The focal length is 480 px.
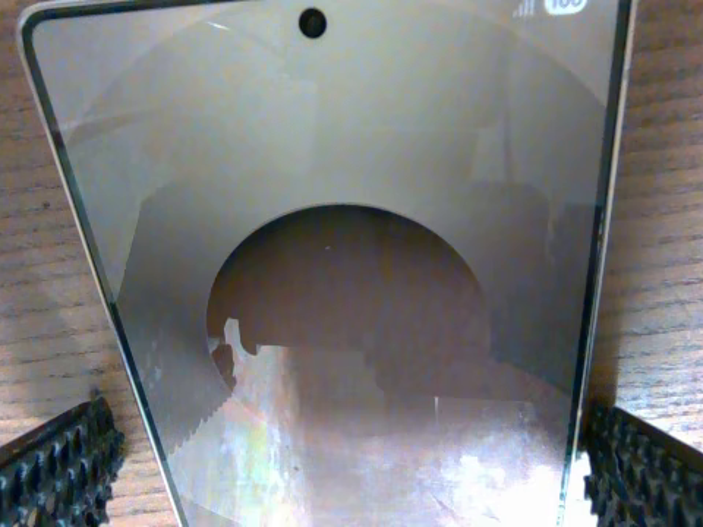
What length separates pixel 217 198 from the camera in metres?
0.07

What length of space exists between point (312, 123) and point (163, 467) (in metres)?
0.08

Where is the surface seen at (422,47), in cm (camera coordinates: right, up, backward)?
(0.9, 2.8, -6.1)

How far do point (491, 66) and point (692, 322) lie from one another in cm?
6.1

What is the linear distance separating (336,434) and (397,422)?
0.01m

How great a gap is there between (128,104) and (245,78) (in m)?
0.02

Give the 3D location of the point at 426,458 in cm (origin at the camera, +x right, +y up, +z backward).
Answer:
(1.5, -3.8, -9.2)

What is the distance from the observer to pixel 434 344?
0.08 meters

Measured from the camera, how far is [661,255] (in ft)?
0.26

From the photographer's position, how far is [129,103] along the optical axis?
0.225ft

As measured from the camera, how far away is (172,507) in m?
0.11

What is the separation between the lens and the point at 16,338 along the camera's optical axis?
0.09m

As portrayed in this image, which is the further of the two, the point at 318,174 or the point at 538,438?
the point at 538,438

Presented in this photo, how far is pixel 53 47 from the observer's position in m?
0.07

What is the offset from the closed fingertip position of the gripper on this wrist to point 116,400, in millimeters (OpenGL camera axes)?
(-48, 7, 0)

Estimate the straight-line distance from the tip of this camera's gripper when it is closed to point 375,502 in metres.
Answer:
0.02

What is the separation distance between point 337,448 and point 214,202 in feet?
0.17

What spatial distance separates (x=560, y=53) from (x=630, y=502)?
76 mm

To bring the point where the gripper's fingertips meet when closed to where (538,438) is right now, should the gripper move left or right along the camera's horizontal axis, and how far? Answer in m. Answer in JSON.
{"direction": "right", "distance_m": 0.034}

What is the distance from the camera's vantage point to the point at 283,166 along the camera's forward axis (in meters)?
0.07

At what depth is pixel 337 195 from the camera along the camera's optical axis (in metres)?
0.07

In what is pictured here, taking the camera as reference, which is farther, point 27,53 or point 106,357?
point 106,357

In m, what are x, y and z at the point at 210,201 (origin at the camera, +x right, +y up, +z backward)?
(-0.021, 0.009, -0.071)

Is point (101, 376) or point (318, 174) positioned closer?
point (318, 174)
